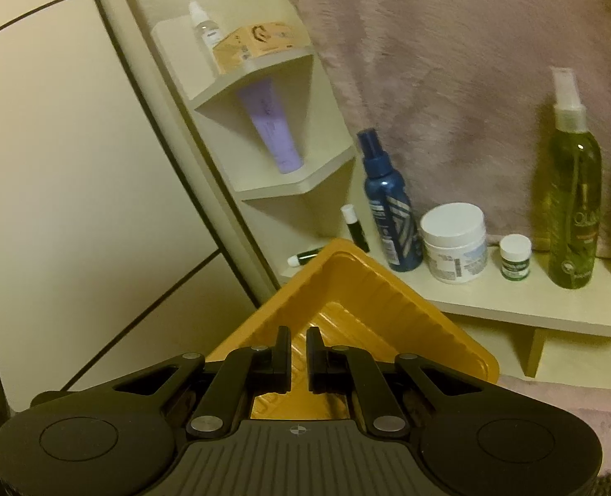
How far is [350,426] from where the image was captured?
0.06 metres

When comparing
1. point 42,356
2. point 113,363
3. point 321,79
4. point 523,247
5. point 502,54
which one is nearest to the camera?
point 502,54

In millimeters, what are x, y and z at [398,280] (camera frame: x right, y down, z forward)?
(86, 30, 276)

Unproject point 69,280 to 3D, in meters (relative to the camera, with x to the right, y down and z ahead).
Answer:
(-0.389, 0.050, 0.401)

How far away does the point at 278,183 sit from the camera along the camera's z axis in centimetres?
31.7

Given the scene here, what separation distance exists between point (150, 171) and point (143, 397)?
51.8 cm

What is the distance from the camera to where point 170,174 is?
51.3cm

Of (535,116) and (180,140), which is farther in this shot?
(180,140)

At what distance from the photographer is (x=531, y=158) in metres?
0.21

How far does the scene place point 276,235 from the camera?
417 millimetres

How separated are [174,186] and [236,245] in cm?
16.3

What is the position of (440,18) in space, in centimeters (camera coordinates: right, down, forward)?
(11.0, -18.8, 18.2)

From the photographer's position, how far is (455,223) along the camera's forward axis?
258 millimetres

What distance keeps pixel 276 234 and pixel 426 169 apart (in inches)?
8.51

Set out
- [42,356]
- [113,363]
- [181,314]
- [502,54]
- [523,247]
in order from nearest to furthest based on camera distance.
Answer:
1. [502,54]
2. [523,247]
3. [42,356]
4. [113,363]
5. [181,314]

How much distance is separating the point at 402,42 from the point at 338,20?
67 millimetres

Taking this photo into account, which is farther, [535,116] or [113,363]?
[113,363]

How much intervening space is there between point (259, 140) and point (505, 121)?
292mm

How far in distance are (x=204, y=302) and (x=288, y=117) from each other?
1.335 feet

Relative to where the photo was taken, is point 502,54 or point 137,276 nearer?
point 502,54

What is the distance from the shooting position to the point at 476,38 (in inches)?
6.92

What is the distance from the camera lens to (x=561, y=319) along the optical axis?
7.12 inches

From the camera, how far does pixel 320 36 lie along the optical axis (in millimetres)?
256
